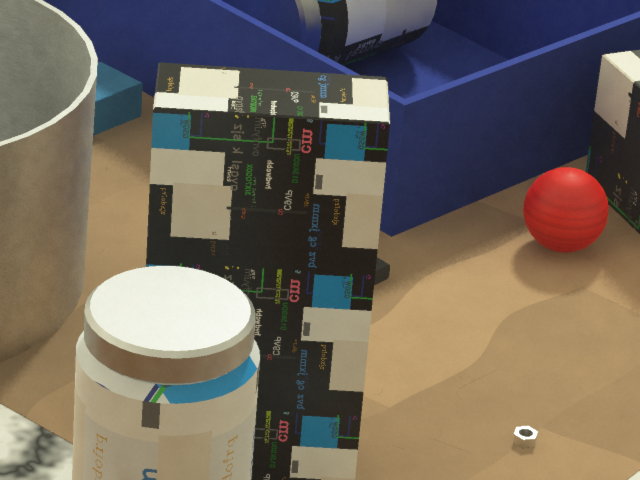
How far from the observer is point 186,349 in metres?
0.938

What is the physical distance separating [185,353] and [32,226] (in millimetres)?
234

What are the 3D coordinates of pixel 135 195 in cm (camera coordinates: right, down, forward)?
(-9.5, -2.3, 131.9)

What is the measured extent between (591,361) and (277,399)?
0.197 meters

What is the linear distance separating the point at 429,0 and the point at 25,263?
0.372 m

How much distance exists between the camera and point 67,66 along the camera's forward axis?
4.051 feet

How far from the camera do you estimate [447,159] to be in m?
1.307

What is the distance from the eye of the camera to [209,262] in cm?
104.8

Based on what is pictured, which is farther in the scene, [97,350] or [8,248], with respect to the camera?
[8,248]

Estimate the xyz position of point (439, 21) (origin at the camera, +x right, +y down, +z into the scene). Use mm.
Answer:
(70, -129, 1515)

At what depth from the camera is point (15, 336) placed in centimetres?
117.5

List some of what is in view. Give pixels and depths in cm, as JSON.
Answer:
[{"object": "jar", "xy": [166, 379], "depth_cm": 94.0}, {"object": "ball", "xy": [565, 209], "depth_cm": 127.3}]

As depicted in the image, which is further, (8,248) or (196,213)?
(8,248)

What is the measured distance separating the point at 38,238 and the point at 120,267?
102mm

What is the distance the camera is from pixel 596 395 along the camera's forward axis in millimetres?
1188

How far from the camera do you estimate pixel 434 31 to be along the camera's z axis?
1.507 metres

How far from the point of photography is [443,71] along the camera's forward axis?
146.2cm

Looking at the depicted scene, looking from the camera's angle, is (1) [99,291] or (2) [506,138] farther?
(2) [506,138]
